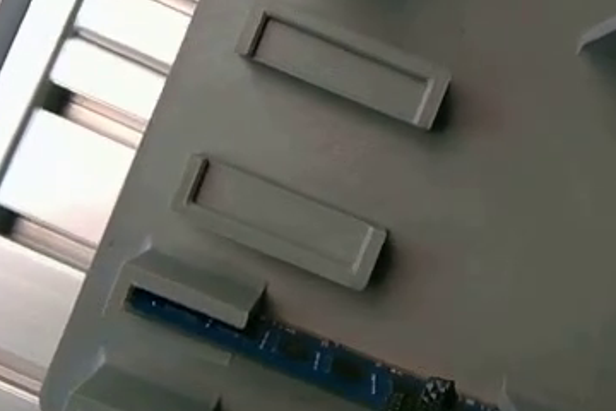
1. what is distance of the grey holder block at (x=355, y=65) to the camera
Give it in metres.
0.187 metres.
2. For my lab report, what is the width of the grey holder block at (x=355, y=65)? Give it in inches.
Close to 0.7 inches.
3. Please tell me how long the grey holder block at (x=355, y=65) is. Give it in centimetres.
It's about 5.7 centimetres long.
